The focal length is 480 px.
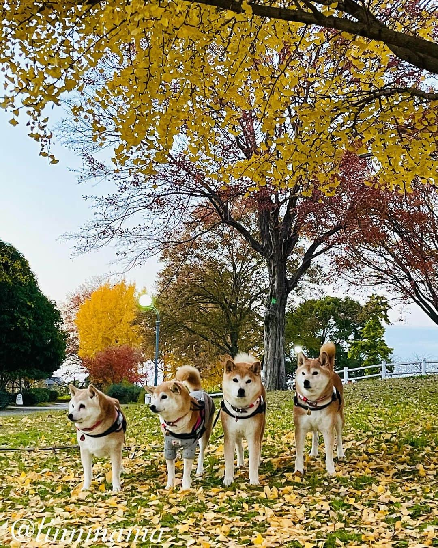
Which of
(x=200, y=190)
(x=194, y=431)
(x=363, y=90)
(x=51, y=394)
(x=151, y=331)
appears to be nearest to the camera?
(x=194, y=431)

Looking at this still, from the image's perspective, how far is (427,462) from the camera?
5.42 meters

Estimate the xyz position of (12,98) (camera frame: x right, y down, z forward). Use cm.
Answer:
(-206, -175, 476)

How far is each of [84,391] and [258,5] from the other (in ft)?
12.2

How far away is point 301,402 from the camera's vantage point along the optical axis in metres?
4.72

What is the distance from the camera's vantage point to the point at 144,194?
12961mm

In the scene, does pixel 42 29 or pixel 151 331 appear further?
pixel 151 331

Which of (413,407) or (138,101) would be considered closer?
(138,101)

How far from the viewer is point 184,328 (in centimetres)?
2355

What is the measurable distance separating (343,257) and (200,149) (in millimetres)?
7959

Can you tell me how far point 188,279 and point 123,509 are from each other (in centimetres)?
1885

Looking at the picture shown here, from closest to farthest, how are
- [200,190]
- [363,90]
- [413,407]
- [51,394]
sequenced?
[363,90] < [413,407] < [200,190] < [51,394]

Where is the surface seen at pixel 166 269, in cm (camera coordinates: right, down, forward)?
(-252, -23, 2303)

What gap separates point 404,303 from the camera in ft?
50.0

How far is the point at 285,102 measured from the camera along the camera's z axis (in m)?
6.35

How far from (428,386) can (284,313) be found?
4.50 meters

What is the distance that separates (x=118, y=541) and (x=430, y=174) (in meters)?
5.42

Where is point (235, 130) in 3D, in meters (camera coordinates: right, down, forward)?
(0.26, -2.35, 7.82)

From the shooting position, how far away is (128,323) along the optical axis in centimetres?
2802

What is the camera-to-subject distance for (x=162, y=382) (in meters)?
4.54

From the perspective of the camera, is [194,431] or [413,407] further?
[413,407]

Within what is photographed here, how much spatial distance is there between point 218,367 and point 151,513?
2145 cm

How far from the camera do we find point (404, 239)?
11836mm
